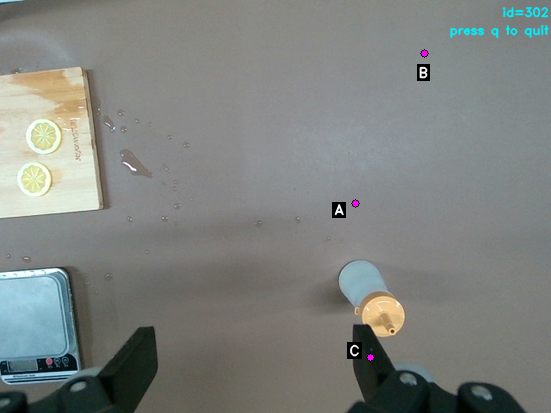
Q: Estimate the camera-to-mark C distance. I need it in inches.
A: about 4.7 inches
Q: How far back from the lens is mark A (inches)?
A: about 22.1 inches
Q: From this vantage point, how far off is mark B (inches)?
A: about 21.1 inches
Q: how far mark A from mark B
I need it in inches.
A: about 10.5 inches
